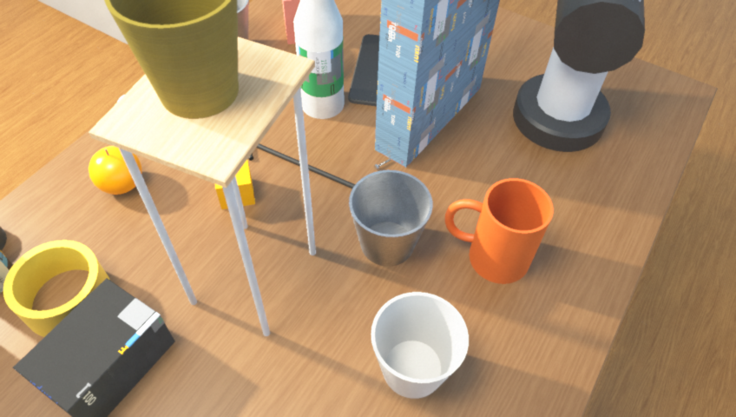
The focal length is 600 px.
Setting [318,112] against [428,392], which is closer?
[428,392]

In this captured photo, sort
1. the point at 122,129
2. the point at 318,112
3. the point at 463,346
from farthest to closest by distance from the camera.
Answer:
the point at 318,112 → the point at 463,346 → the point at 122,129

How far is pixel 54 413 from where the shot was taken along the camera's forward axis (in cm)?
59.0

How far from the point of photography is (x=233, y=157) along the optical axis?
42.4 centimetres

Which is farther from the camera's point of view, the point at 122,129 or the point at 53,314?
the point at 53,314

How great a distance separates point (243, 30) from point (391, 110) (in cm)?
27.7

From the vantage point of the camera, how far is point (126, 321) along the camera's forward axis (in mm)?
581

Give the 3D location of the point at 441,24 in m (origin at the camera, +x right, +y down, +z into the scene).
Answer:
(0.079, -0.197, 0.647)

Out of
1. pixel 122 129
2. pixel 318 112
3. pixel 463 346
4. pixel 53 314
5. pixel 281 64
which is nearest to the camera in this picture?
pixel 122 129

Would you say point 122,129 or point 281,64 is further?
point 281,64

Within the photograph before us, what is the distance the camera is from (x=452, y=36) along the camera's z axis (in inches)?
27.18

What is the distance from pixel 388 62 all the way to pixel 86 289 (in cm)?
40.1

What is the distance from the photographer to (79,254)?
0.66 m

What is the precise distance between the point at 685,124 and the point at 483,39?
0.32m

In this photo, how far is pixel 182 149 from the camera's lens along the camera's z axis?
1.400ft

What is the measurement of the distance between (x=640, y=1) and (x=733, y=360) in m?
1.11

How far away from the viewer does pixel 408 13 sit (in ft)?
2.00

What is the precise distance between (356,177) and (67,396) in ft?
1.33

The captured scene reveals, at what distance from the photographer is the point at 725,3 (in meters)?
2.27

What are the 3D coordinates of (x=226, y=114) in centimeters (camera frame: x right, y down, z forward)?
(-10.5, -7.0, 44.9)

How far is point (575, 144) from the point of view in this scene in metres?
0.79

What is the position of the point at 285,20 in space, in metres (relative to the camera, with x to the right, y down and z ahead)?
(-0.122, -0.278, 0.894)

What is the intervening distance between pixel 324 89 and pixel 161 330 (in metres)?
0.37
